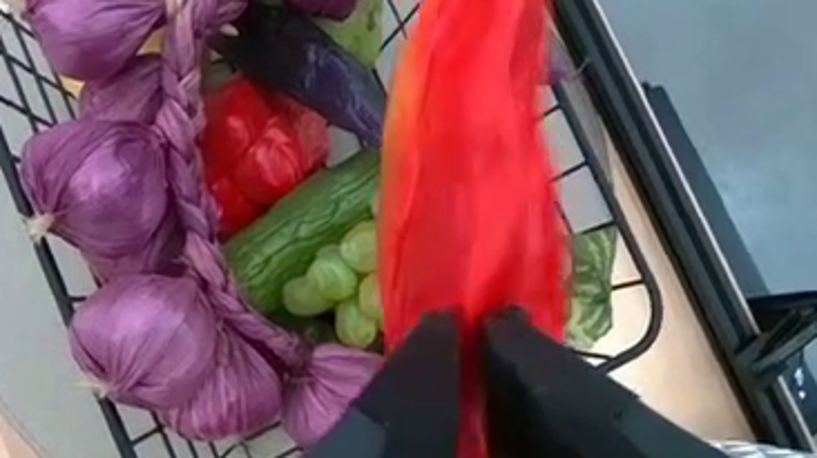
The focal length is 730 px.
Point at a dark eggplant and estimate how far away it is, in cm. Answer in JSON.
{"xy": [280, 50], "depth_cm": 32.1}
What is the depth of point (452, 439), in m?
0.070
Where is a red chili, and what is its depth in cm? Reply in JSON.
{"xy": [264, 137], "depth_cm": 32.8}
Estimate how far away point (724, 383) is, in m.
0.445
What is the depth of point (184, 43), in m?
0.275
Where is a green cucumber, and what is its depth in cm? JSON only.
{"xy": [315, 215], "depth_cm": 30.8}
